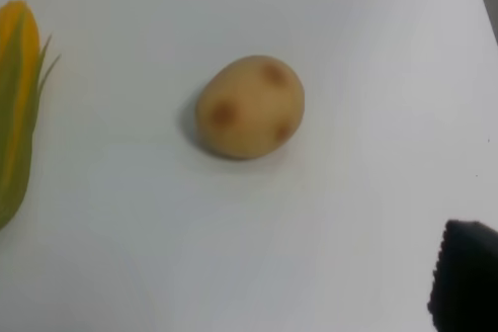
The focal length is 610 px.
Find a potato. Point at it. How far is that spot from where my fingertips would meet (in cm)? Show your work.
Where the fingertips would meet: pixel (197, 271), depth ≈ 12.0 cm
Potato: pixel (250, 107), depth ≈ 38.4 cm
Forward = object depth − fingertip depth = 38.4 − 12.0 = 26.4 cm
Right of the fingertips ≈ 4.4 cm
Down from the fingertips ≈ -3.5 cm
Distance = √(forward² + right² + down²) = √(26.4² + 4.4² + (-3.5)²) = 27.0 cm
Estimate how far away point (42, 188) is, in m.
0.407
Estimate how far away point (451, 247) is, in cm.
11.6
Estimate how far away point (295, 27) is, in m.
0.493
